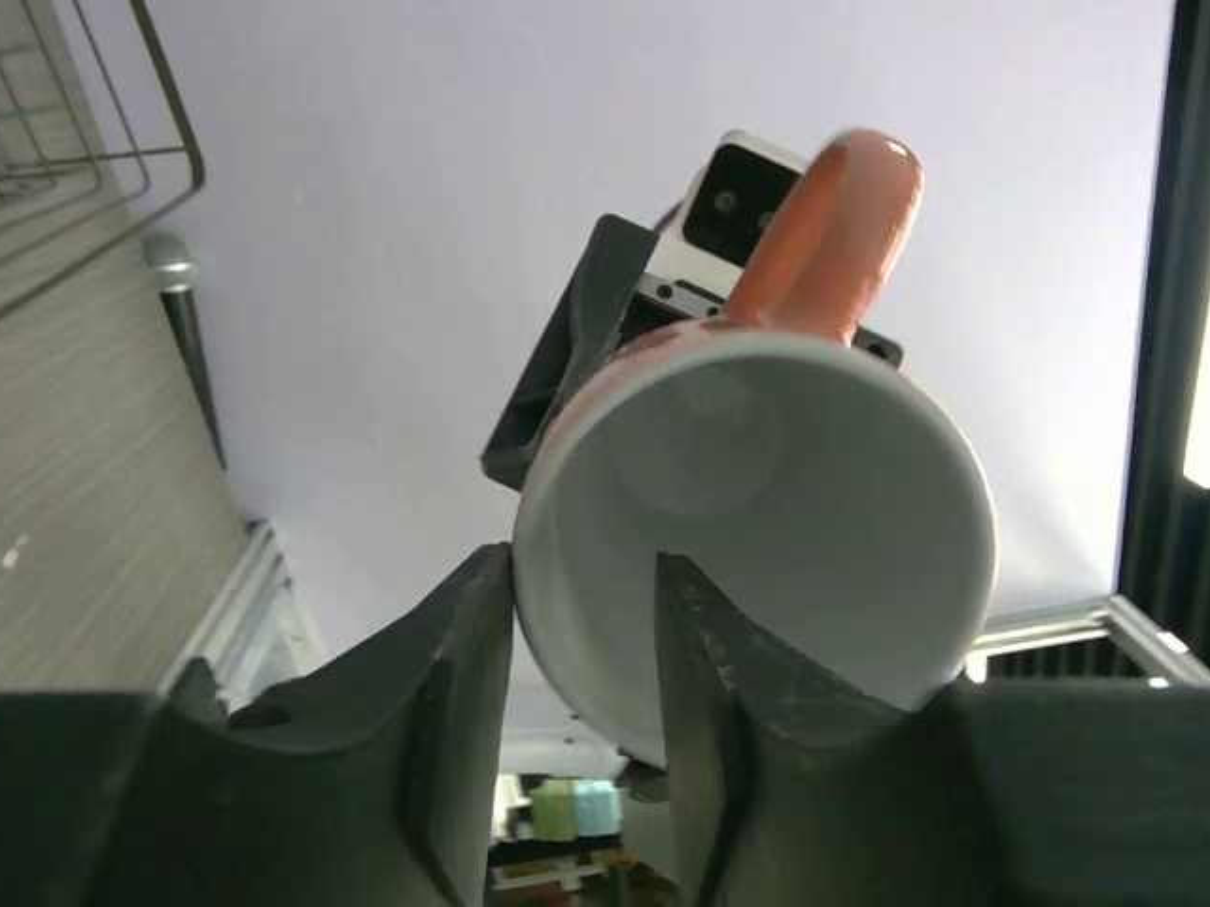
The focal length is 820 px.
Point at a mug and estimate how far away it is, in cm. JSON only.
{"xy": [745, 452], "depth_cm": 18.8}
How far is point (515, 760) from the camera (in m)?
0.585
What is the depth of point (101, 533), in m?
0.569
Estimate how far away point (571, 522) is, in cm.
16.3
